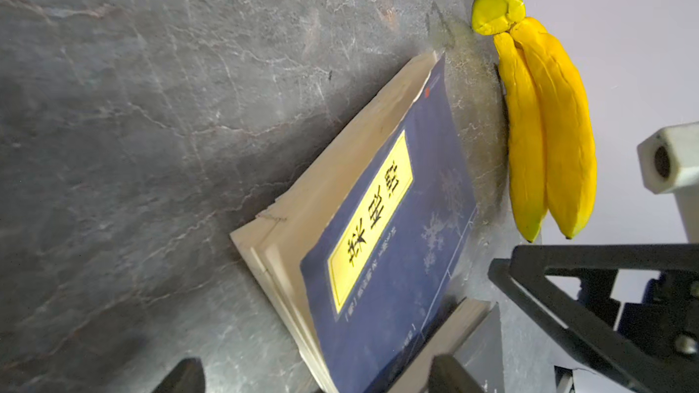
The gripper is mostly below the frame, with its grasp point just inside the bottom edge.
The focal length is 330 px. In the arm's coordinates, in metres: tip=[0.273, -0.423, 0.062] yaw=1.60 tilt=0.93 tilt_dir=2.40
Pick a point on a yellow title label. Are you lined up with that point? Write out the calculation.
Yellow title label: at (388, 187)
Going straight down, the gripper lands at: (226, 346)
Error right in the picture ≈ 0.073 m
Error up in the picture ≈ 0.061 m
Picture right, in the arm's axes = (cos(yaw), sin(yaw)) = (cos(1.60), sin(1.60)) = (-0.029, 1.000)
Picture up, in the arm's axes = (-sin(yaw), cos(yaw)) = (-1.000, -0.029)
Move = error right × picture right + error up × picture up = 0.073 × (-0.029, 1.000) + 0.061 × (-1.000, -0.029) = (-0.063, 0.071) m
New position = tip + move = (0.273, -0.423) + (-0.063, 0.071) = (0.210, -0.352) m
Distance to move = √((-0.063)² + 0.071²) = 0.095 m
Lined up (within 0.02 m)? 0.095 ≥ 0.02, so no
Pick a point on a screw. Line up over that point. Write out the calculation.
Screw: at (685, 343)
Going straight down, the gripper lands at: (226, 346)
Error right in the picture ≈ 0.131 m
Error up in the picture ≈ -0.002 m
Picture right, in the arm's axes = (cos(yaw), sin(yaw)) = (cos(1.60), sin(1.60)) = (-0.029, 1.000)
Picture up, in the arm's axes = (-sin(yaw), cos(yaw)) = (-1.000, -0.029)
Move = error right × picture right + error up × picture up = 0.131 × (-0.029, 1.000) + (-0.002) × (-1.000, -0.029) = (-0.002, 0.131) m
New position = tip + move = (0.273, -0.423) + (-0.002, 0.131) = (0.271, -0.292) m
Distance to move = √((-0.002)² + 0.131²) = 0.131 m
Lined up to begin with (within 0.02 m)? 0.131 ≥ 0.02, so no
